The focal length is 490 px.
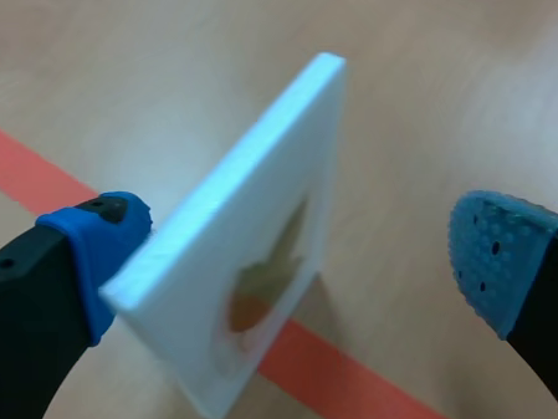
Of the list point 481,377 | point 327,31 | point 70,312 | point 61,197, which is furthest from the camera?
point 327,31

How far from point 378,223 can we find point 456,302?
1.41 inches

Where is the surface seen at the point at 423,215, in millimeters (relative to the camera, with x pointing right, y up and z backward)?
(50, -2, -174)

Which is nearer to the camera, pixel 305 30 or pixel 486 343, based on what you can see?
pixel 486 343

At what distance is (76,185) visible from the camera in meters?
0.177

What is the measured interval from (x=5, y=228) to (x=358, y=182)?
5.00 inches

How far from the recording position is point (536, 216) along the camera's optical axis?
95mm

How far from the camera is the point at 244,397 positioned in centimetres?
14.6

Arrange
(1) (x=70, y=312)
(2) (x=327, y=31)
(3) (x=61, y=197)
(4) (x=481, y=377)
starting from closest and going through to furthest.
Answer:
(1) (x=70, y=312), (4) (x=481, y=377), (3) (x=61, y=197), (2) (x=327, y=31)

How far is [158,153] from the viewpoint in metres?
0.184

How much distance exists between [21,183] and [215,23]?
0.353ft

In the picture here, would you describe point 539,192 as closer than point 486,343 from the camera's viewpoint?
No

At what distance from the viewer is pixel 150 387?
0.478 feet

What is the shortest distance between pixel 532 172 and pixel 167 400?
150mm

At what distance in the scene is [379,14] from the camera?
0.220 m

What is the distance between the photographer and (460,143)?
18.8 centimetres

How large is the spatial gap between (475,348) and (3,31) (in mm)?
230

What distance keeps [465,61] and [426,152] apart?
0.052 m

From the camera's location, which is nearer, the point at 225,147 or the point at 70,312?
the point at 70,312

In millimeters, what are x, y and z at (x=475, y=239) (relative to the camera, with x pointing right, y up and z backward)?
(45, -7, -113)

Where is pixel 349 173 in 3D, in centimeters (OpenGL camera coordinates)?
(2.6, 1.3, -18.1)

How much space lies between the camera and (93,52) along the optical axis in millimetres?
207

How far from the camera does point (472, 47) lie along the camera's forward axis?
0.692 ft
